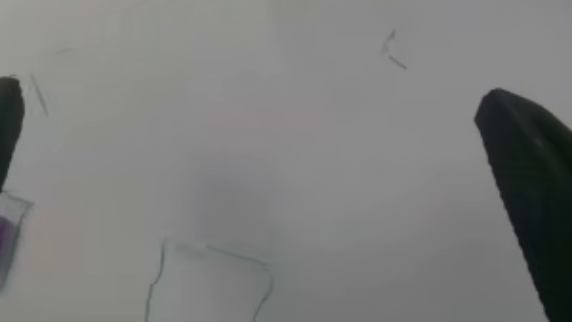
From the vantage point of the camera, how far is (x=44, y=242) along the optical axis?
253 millimetres

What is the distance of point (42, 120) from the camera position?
9.61 inches

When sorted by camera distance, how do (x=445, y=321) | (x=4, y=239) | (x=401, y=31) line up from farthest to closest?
1. (x=445, y=321)
2. (x=401, y=31)
3. (x=4, y=239)

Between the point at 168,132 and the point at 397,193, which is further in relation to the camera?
the point at 397,193

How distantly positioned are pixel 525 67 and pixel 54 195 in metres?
0.208

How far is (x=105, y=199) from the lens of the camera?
255 mm

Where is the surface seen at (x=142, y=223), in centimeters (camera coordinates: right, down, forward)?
(-6.2, 2.7, 25.9)

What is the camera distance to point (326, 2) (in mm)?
259

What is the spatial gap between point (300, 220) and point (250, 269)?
3.0cm

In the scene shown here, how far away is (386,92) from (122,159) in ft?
0.377

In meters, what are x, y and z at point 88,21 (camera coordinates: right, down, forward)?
(-0.080, -0.056, 0.241)

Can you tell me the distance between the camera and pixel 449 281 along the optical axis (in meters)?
0.290

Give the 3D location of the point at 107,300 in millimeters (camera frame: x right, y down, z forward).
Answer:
(-77, 60, 262)

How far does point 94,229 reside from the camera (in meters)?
0.256

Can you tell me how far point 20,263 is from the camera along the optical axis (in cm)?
25.2

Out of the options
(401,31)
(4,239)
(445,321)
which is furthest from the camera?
(445,321)

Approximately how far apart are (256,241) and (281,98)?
0.062 m

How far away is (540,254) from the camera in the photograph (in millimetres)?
111

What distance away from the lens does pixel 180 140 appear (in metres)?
0.257

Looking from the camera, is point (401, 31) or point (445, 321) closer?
point (401, 31)

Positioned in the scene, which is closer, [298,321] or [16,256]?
[16,256]

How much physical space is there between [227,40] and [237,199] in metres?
0.067

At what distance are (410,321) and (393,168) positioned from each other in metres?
0.070
